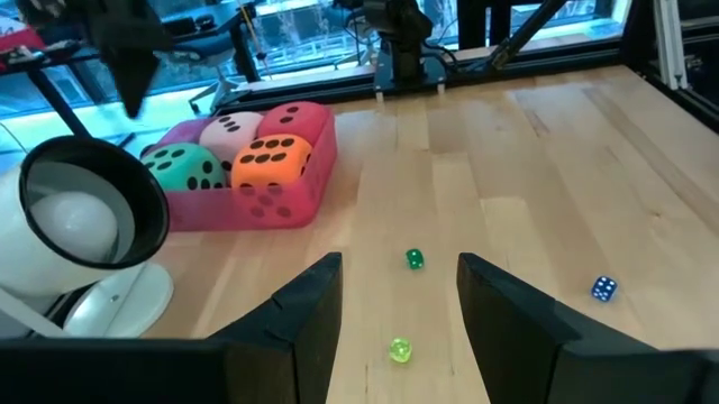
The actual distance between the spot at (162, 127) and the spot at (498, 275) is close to 343.3 cm.
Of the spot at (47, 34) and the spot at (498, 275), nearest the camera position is the spot at (498, 275).
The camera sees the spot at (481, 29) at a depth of 105.0 cm.
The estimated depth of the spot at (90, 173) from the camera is 32.1 cm.
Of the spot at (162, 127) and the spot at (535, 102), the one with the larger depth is the spot at (162, 127).
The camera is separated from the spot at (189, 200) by 42.6 cm.
